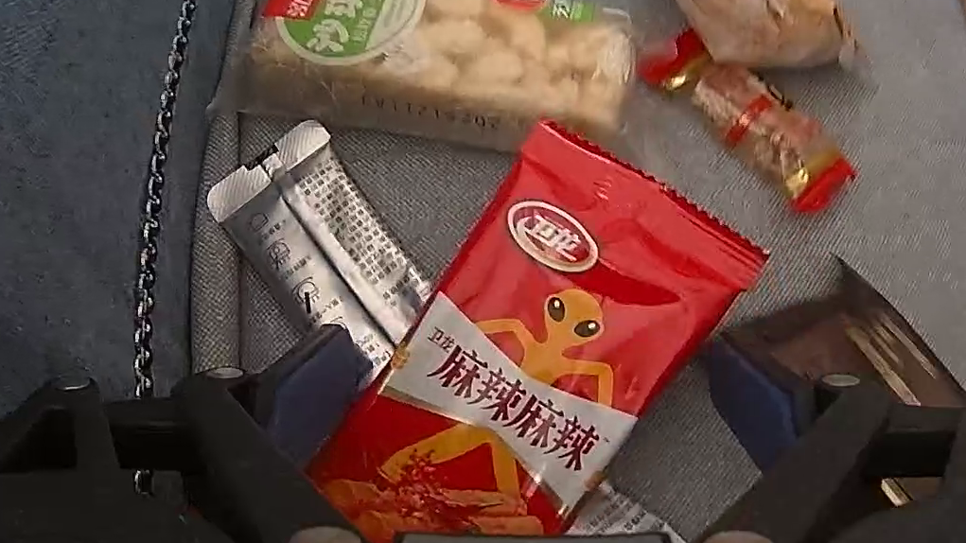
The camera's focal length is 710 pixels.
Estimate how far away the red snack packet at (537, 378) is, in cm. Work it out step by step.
Real size ≈ 5.2 cm
Opposite edges: (427, 305), (624, 436)
Size in the image = √((624 − 427)² + (436 − 305)²) = 237 px
Distance = focal length × real size ÷ size in the image = 710 × 5.2 ÷ 237 = 15.6 cm
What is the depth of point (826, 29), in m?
0.18
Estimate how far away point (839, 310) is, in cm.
17.8
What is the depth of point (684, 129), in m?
0.21
